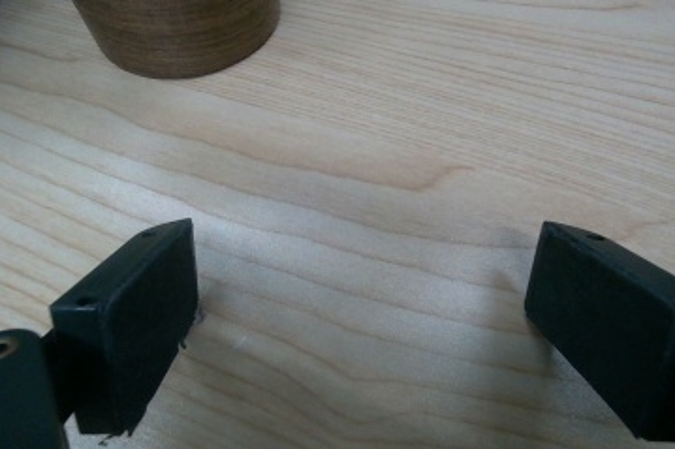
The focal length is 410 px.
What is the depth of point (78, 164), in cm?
12.1
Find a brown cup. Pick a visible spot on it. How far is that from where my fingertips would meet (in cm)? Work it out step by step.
Where the fingertips would meet: at (353, 248), depth ≈ 11.2 cm
Brown cup: at (177, 32), depth ≈ 12.1 cm
Ahead = object depth − fingertip depth = 12.1 − 11.2 = 0.9 cm
Right of the fingertips ≈ -5.1 cm
Down from the fingertips ≈ -6.4 cm
Total distance = √(ahead² + right² + down²) = √(0.9² + (-5.1)² + (-6.4)²) = 8.2 cm
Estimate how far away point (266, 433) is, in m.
0.087
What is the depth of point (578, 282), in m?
0.074
